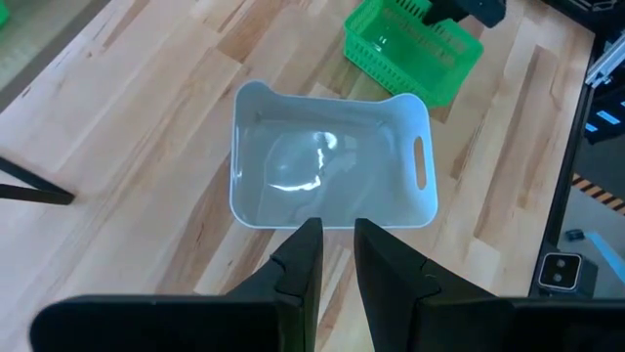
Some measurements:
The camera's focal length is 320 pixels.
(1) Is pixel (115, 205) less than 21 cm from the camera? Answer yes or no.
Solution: No
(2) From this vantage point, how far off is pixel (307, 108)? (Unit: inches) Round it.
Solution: 14 in
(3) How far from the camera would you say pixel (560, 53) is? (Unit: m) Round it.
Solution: 0.51 m
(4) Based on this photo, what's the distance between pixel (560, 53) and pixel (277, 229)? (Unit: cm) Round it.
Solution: 54 cm
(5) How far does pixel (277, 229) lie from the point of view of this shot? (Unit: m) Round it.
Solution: 0.35 m
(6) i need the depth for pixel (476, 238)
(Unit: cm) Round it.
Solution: 41 cm
